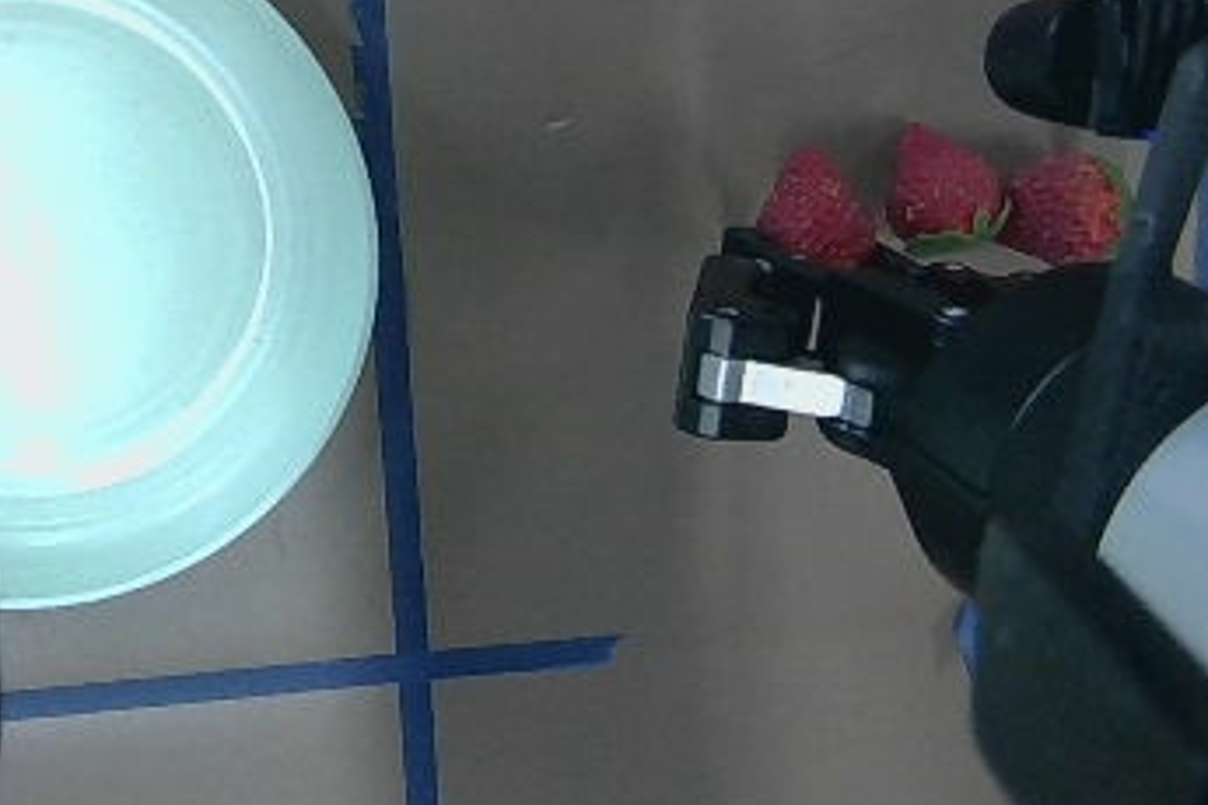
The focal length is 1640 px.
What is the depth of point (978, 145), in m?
0.46
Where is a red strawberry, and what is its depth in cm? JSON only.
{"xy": [814, 215], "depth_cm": 43.9}
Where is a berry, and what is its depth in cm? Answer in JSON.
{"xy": [947, 194], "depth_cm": 43.7}
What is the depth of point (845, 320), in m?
0.35
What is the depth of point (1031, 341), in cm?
29.2
